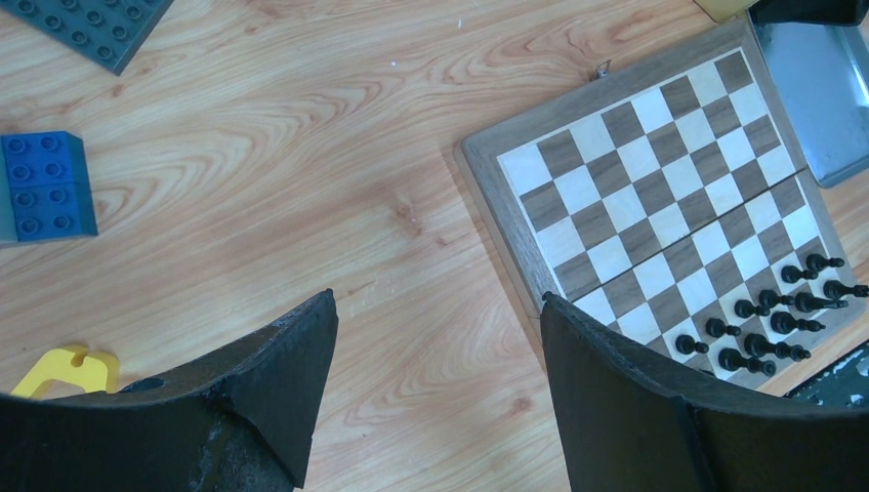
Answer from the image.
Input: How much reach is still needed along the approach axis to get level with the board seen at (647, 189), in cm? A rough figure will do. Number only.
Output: 18
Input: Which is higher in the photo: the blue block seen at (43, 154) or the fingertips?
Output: the blue block seen at (43, 154)
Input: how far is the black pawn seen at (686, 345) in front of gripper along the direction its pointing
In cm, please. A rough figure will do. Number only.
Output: 8
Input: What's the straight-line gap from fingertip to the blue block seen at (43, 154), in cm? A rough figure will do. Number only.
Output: 27
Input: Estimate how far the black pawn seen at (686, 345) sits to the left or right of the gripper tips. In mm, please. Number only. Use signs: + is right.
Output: 194
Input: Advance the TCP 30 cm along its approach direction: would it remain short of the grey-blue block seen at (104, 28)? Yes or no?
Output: no
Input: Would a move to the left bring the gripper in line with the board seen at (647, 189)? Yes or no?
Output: no
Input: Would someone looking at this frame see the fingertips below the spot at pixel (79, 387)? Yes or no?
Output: no
